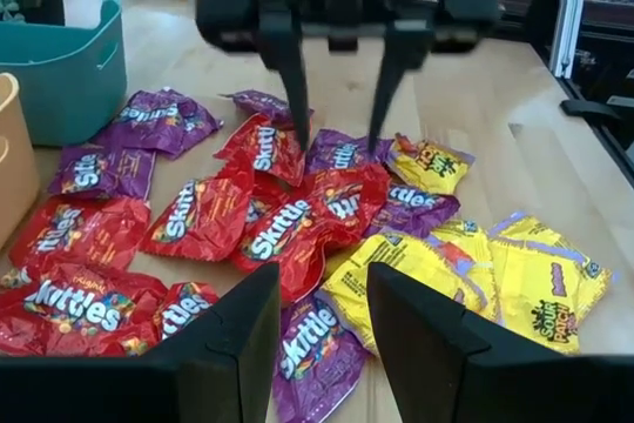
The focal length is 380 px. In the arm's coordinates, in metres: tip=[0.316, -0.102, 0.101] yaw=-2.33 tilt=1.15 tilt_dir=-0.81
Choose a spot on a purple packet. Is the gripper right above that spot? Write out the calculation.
Purple packet: at (321, 358)
Spot straight below the gripper: (297, 405)
Gap right in the image ≈ 0.012 m
Gap up in the image ≈ 0.022 m
Image right, in the arm's axes = (cos(yaw), sin(yaw)) = (cos(-2.33), sin(-2.33)) = (-0.688, -0.725)
Image up, in the arm's axes = (-sin(yaw), cos(yaw)) = (0.725, -0.688)
Move = gap right × image right + gap up × image up = 0.012 × (-0.688, -0.725) + 0.022 × (0.725, -0.688) = (0.008, -0.024) m
Target = tip + move = (0.316, -0.102) + (0.008, -0.024) = (0.324, -0.126) m
Distance to move = √(0.008² + (-0.024)²) = 0.025 m
Lined up (within 0.02 m)? 0.025 ≥ 0.02, so no
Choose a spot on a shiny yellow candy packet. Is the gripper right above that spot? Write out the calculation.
Shiny yellow candy packet: at (521, 228)
Spot straight below the gripper: (297, 405)
Gap right in the image ≈ 0.161 m
Gap up in the image ≈ 0.121 m
Image right, in the arm's axes = (cos(yaw), sin(yaw)) = (cos(-2.33), sin(-2.33)) = (-0.688, -0.725)
Image up, in the arm's axes = (-sin(yaw), cos(yaw)) = (0.725, -0.688)
Move = gap right × image right + gap up × image up = 0.161 × (-0.688, -0.725) + 0.121 × (0.725, -0.688) = (-0.023, -0.200) m
Target = tip + move = (0.316, -0.102) + (-0.023, -0.200) = (0.293, -0.302) m
Distance to move = √((-0.023)² + (-0.200)²) = 0.201 m
Lined up (within 0.02 m)? 0.201 ≥ 0.02, so no
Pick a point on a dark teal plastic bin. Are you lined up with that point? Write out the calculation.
Dark teal plastic bin: at (62, 60)
Spot straight below the gripper: (297, 405)
Gap right in the image ≈ -0.167 m
Gap up in the image ≈ 0.197 m
Image right, in the arm's axes = (cos(yaw), sin(yaw)) = (cos(-2.33), sin(-2.33)) = (-0.688, -0.725)
Image up, in the arm's axes = (-sin(yaw), cos(yaw)) = (0.725, -0.688)
Move = gap right × image right + gap up × image up = -0.167 × (-0.688, -0.725) + 0.197 × (0.725, -0.688) = (0.258, -0.014) m
Target = tip + move = (0.316, -0.102) + (0.258, -0.014) = (0.574, -0.116) m
Distance to move = √(0.258² + (-0.014)²) = 0.258 m
Lined up (within 0.02 m)? 0.258 ≥ 0.02, so no
